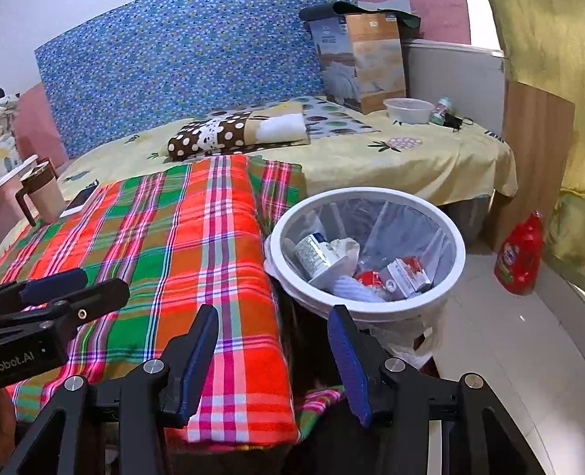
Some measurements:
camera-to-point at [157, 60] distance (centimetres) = 116.7
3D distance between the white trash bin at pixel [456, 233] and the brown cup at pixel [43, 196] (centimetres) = 77.9
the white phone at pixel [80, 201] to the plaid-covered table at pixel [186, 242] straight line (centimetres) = 40.0
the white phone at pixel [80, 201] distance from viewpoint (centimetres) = 51.0
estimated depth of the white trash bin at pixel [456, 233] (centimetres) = 31.0
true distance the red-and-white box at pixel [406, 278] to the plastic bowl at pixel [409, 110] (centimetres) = 94.7
